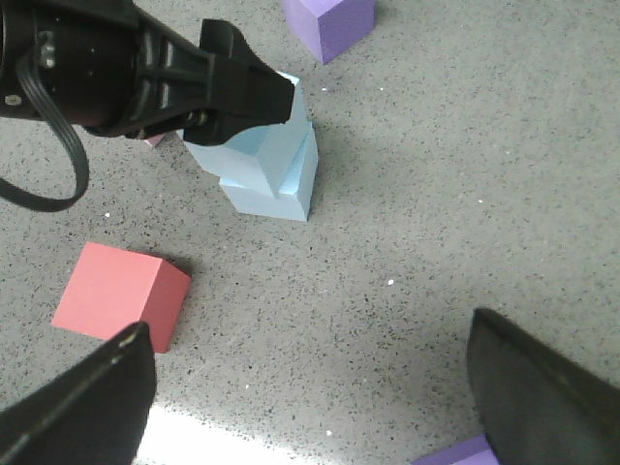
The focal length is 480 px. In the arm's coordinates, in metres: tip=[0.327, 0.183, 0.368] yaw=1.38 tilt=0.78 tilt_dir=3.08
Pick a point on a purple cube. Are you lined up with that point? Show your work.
Purple cube: at (327, 24)
Going straight down, the gripper lands at: (363, 402)
Offset right in the picture ~ -0.009 m
Offset up in the picture ~ 0.295 m
Picture right, in the arm's axes = (cos(yaw), sin(yaw)) = (cos(1.38), sin(1.38)) = (0.190, 0.982)
Picture up, in the arm's axes = (-sin(yaw), cos(yaw)) = (-0.982, 0.190)
Move = offset right * picture right + offset up * picture up = -0.009 * (0.190, 0.982) + 0.295 * (-0.982, 0.190) = (-0.291, 0.047) m
Target = tip + move = (0.327, 0.183) + (-0.291, 0.047) = (0.036, 0.230) m
Length of the move = sqrt((-0.291)**2 + 0.047**2) = 0.295 m
Lined up (within 0.02 m)? 0.295 >= 0.02, so no
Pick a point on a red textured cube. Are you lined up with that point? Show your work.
Red textured cube: at (119, 288)
Going straight down, the gripper lands at: (363, 402)
Offset right in the picture ~ -0.160 m
Offset up in the picture ~ 0.074 m
Picture right, in the arm's axes = (cos(yaw), sin(yaw)) = (cos(1.38), sin(1.38)) = (0.190, 0.982)
Picture up, in the arm's axes = (-sin(yaw), cos(yaw)) = (-0.982, 0.190)
Move = offset right * picture right + offset up * picture up = -0.160 * (0.190, 0.982) + 0.074 * (-0.982, 0.190) = (-0.103, -0.143) m
Target = tip + move = (0.327, 0.183) + (-0.103, -0.143) = (0.224, 0.040) m
Length of the move = sqrt((-0.103)**2 + (-0.143)**2) = 0.176 m
Lined up (within 0.02 m)? 0.176 >= 0.02, so no
